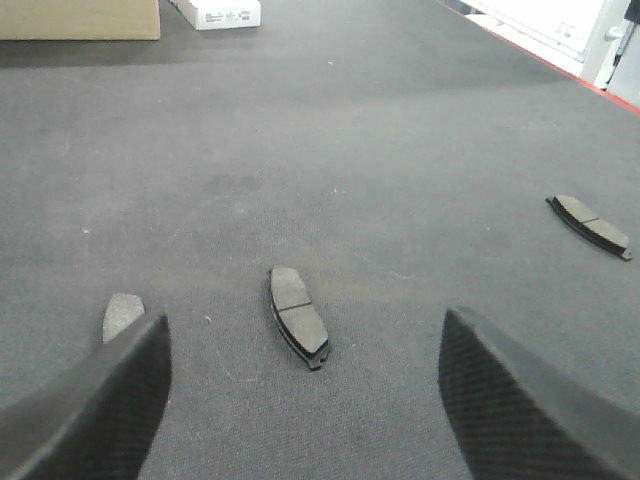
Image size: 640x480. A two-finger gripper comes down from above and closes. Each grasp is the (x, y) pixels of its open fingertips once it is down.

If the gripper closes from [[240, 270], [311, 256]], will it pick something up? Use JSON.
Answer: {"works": false, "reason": "misses"}

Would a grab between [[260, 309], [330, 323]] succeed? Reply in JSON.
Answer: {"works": true}

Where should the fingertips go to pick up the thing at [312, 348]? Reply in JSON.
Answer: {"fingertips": [[262, 319], [321, 305]]}

